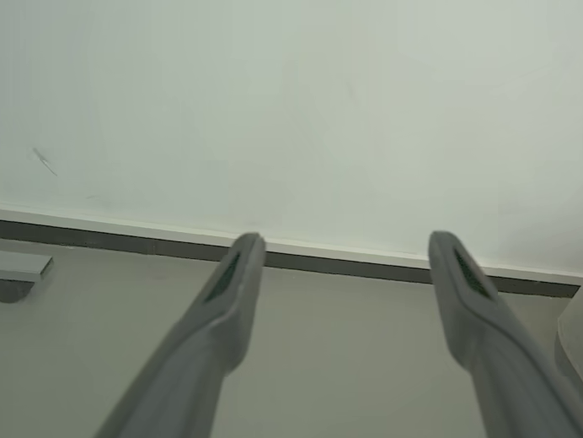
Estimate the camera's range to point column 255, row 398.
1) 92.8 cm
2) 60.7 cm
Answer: 2)
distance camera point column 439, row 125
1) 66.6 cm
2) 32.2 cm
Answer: 1)
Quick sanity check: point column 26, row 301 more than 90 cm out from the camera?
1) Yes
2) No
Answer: 2)
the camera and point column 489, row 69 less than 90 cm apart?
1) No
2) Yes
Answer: 2)
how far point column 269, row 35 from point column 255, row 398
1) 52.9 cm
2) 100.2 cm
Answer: 1)
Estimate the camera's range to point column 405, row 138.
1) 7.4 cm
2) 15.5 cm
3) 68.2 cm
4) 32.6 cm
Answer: 3)
